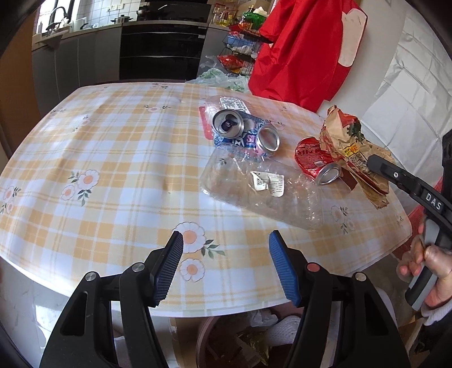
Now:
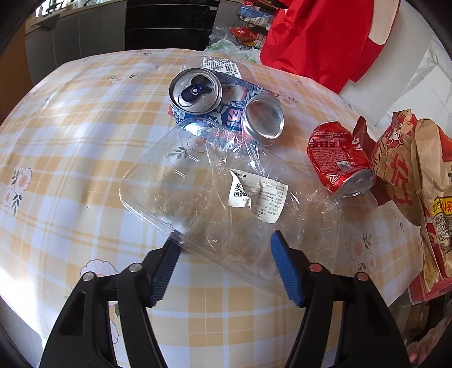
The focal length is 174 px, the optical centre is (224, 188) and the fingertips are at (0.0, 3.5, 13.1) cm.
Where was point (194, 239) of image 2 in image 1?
[242, 206]
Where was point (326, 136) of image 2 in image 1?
[305, 147]
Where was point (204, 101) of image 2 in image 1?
[233, 130]
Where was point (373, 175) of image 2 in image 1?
[338, 166]
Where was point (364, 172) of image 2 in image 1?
[331, 164]
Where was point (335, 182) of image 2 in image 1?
[314, 173]
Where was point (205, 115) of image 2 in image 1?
[233, 139]
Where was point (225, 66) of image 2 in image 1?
[236, 103]
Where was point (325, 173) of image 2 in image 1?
[307, 169]
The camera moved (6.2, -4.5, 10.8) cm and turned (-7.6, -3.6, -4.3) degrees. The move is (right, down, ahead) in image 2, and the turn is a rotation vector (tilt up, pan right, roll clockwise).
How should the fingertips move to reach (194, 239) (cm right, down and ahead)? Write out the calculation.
Same point in image 1: (242, 206)
Lens distortion: small
Corrected for the turn = (242, 206) rotated by (7.6, 3.6, 4.3) degrees = (252, 185)
Disparity in x = 252 - 194 = 58 px
Pixels from centre = 252 - 224 = 28 px
Depth = (focal length × move right - pixels from centre × move ahead) / disparity = (174 × 6.2 - 28 × 10.8) / 58 = (1078.8 - 302.4) / 58 = 776.4 / 58 = 13.4 cm
Right of the camera ≈ -2.5 cm
Down from the camera ≈ 4.1 cm
Offset = (right, down, depth) - fingertips = (-2.5, 4.1, 13.4) - (0.0, 3.5, 13.1) = (-2.5, 0.6, 0.3) cm
Between the fingers? maybe
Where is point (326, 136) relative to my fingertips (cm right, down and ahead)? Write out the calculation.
Same point in image 1: (305, 147)
Lens distortion: too large to triangulate
Estimated depth ≈ 19.0 cm
Right of the camera ≈ 13.1 cm
Down from the camera ≈ -6.7 cm
Offset = (right, down, depth) - fingertips = (13.1, -6.7, 19.0) - (0.0, 3.5, 13.1) = (13.1, -10.2, 5.9) cm
Between the fingers? no
